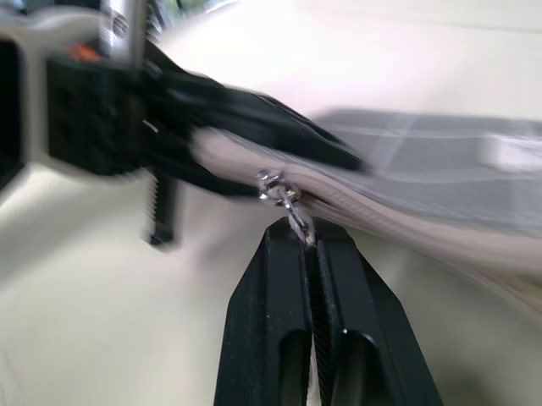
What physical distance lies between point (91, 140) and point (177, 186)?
3.7 centimetres

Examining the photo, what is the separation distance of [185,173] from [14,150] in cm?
6.1

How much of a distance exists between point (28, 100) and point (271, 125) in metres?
0.08

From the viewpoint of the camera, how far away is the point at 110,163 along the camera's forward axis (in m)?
0.12

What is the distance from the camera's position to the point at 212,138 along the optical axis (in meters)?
0.10

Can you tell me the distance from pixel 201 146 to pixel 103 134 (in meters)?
0.03

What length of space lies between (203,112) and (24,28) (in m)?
0.06

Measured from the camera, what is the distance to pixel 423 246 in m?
0.07

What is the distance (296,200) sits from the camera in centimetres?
8.6

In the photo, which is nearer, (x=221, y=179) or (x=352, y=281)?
(x=352, y=281)

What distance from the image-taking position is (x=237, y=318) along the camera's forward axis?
0.06 m

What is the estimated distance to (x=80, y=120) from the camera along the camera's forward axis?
4.34 inches

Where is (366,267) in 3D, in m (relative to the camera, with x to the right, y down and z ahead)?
(0.021, 0.013, 0.070)

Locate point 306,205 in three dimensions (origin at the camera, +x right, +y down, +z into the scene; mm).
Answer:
(10, 1, 87)

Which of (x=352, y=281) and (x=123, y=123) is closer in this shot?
(x=352, y=281)

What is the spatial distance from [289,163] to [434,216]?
0.04 m

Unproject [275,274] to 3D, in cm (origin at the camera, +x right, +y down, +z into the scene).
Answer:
(0.2, 1.4, 6.7)

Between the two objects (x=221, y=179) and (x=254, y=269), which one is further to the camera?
(x=221, y=179)

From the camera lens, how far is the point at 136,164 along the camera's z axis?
4.61 inches

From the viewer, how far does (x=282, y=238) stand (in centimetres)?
7.5

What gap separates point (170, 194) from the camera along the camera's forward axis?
0.14 metres
